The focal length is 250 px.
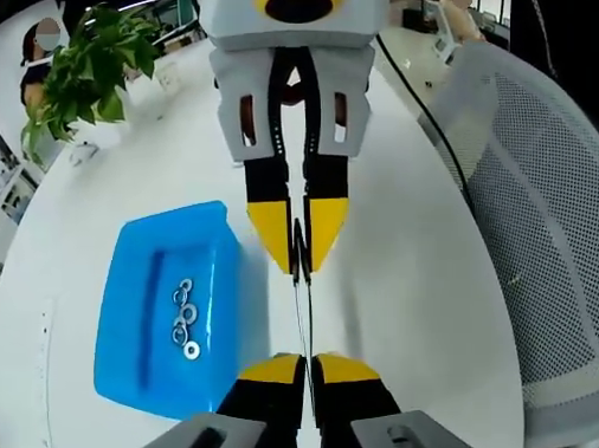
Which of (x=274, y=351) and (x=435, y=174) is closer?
(x=274, y=351)

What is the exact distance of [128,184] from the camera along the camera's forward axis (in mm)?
339

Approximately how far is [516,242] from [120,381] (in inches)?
16.44

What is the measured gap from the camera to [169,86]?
21.24 inches

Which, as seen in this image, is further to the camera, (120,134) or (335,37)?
(120,134)

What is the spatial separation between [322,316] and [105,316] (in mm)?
188

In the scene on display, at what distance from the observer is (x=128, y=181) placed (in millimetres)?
347

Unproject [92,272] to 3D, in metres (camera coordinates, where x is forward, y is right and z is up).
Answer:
(0.249, -0.282, -0.059)

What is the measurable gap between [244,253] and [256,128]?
138 mm

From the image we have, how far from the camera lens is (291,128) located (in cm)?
33.5

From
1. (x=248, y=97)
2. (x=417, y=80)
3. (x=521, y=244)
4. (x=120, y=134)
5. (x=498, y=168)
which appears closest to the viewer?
(x=248, y=97)

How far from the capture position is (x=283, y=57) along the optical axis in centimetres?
10.8

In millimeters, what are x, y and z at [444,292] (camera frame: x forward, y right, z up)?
(176, 120, -55)

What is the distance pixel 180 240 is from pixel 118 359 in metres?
0.133

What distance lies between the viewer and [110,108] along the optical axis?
34.6cm

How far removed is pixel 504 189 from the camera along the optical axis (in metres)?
0.221

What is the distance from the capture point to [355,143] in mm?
121
